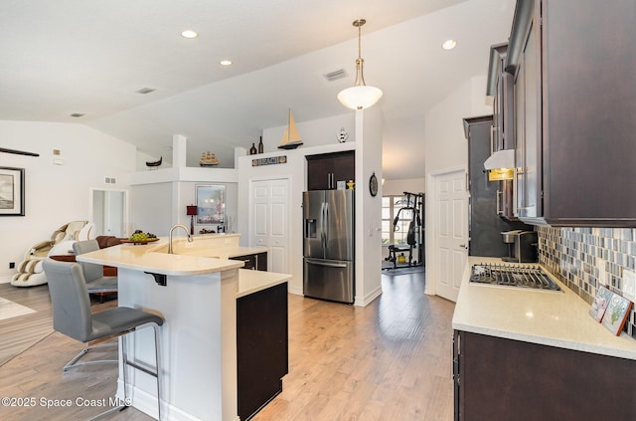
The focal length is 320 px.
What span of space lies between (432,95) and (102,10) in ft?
13.4

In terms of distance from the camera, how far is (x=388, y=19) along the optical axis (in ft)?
10.8

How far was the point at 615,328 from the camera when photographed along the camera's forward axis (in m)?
1.19

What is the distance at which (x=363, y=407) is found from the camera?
221 centimetres

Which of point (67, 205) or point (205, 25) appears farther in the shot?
point (67, 205)

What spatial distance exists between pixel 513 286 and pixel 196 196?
23.5 ft

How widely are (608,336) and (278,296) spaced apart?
1723 millimetres

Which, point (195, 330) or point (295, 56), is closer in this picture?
point (195, 330)

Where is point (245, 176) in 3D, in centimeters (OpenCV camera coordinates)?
(-131, -61, 590)

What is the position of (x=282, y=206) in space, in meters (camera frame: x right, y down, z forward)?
(-0.60, -0.07, 5.49)

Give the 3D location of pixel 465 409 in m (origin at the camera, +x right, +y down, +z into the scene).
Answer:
(0.59, 0.80, 1.31)

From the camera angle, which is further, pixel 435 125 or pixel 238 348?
pixel 435 125

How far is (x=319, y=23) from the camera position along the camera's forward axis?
322cm

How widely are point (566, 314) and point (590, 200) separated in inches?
26.8

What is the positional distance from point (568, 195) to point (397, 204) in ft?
26.4

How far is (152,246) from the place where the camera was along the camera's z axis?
3016 mm

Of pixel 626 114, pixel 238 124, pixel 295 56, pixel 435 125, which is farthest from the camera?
pixel 238 124

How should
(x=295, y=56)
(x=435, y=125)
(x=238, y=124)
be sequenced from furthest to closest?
(x=238, y=124), (x=435, y=125), (x=295, y=56)

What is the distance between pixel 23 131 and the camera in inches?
256

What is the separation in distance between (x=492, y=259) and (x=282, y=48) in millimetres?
3204

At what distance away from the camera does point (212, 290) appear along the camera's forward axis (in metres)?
1.84

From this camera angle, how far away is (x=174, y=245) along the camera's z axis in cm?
354

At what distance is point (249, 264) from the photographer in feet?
14.7
